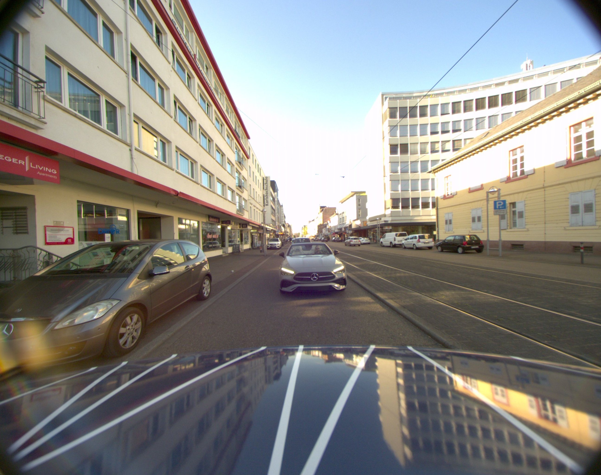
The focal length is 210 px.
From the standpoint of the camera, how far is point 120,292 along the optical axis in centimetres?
297

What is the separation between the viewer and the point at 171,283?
4.00m

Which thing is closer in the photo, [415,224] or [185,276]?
[185,276]

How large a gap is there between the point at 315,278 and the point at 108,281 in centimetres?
395

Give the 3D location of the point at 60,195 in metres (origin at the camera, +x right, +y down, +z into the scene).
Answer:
(-6.65, -1.23, 5.82)

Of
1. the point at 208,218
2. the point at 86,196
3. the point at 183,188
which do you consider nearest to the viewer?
the point at 86,196

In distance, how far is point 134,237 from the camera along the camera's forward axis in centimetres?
845

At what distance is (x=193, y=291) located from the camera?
4.82 meters

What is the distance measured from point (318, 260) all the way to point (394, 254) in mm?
14347

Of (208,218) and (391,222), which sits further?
(391,222)

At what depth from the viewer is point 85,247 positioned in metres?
6.94

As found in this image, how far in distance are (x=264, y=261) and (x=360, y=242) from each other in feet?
70.9

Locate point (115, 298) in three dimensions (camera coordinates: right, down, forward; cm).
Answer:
(-259, 82, 293)

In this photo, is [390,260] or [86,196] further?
[390,260]

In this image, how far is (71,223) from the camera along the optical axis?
240 inches

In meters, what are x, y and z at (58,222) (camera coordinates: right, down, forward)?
(-6.66, -0.48, 5.77)

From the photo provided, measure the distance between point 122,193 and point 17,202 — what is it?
240 cm

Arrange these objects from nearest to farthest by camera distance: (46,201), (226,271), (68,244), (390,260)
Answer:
(46,201), (68,244), (226,271), (390,260)

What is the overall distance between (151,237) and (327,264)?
1116 centimetres

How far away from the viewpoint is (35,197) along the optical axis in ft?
17.2

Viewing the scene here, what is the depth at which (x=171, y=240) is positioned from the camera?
11182mm

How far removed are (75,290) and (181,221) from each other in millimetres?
12510

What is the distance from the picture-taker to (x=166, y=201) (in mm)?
9161
